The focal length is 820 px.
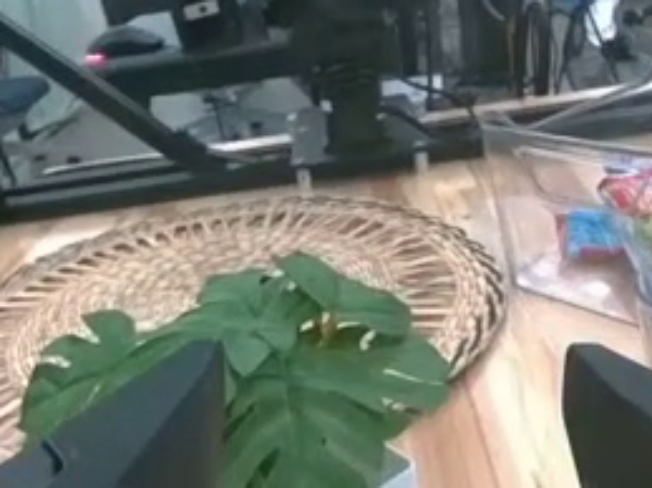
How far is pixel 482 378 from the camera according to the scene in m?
0.427

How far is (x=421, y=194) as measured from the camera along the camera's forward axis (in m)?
0.690

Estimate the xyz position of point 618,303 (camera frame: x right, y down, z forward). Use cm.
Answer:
(16.9, 3.4, 47.7)

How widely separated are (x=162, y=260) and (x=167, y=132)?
19.6 cm

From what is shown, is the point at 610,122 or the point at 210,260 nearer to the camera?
the point at 210,260

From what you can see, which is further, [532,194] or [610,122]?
[610,122]

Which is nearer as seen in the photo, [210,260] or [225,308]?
[225,308]

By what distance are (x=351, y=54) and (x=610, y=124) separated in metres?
0.256

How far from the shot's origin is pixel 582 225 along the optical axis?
0.501 meters

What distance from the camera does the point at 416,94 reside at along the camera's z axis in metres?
0.842

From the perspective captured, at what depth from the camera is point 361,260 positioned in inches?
22.62

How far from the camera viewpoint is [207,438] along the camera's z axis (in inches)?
3.73

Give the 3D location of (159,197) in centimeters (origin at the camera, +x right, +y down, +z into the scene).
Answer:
(-16.0, -4.5, 79.1)

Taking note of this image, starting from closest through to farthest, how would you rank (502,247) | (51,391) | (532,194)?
(51,391)
(532,194)
(502,247)

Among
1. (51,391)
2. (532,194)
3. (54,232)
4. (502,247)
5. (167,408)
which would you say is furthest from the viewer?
(54,232)

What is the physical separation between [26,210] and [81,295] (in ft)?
0.812

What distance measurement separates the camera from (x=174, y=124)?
847 millimetres

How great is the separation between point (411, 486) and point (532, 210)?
255 mm

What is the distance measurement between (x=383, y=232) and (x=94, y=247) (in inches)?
9.35

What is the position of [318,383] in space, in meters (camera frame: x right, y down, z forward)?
(-0.002, 0.038, 0.226)

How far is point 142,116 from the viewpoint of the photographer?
0.770 metres

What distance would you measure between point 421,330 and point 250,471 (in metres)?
0.275

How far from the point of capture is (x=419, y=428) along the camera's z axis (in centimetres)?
39.6
